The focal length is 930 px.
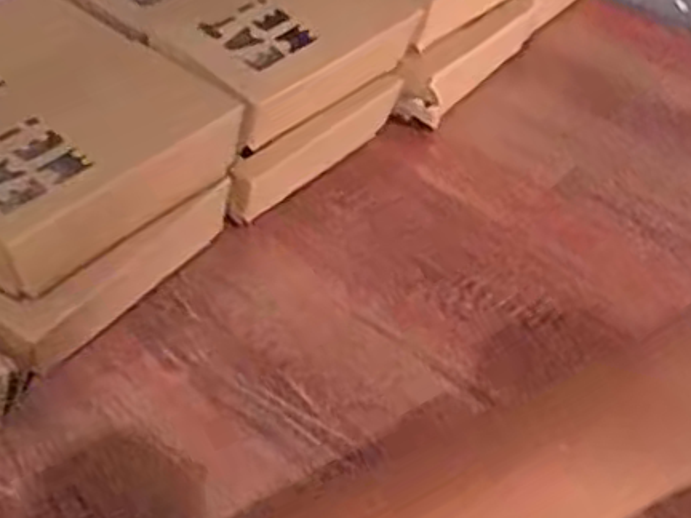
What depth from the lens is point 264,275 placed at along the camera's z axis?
56.1 centimetres

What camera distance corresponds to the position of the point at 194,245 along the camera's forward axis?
546 mm

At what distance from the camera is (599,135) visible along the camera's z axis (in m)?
0.659

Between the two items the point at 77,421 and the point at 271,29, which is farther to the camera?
the point at 271,29

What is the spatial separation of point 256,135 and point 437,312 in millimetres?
150

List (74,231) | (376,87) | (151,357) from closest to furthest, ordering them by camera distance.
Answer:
1. (74,231)
2. (151,357)
3. (376,87)

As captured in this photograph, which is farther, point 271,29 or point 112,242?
point 271,29

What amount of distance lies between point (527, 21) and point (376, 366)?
352 millimetres

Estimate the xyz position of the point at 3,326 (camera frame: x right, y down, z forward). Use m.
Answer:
(-0.165, 0.032, 0.467)

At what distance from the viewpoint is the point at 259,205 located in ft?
1.946

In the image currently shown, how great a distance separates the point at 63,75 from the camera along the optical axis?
536mm

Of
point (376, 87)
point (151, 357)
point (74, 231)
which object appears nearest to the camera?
point (74, 231)

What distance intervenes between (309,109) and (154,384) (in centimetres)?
19.0

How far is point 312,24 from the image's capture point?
566 mm

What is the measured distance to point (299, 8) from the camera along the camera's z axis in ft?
1.887

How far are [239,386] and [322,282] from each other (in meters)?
0.084

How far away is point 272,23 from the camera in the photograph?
56.4 cm

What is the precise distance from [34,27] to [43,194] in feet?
0.502

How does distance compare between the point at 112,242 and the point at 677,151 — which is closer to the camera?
the point at 112,242

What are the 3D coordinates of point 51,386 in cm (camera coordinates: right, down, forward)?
(-14.9, 6.4, 49.3)

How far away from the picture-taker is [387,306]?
0.548m

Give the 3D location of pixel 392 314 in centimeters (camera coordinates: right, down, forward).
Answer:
(2.8, 3.2, 54.4)

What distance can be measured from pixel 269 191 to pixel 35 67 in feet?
0.507
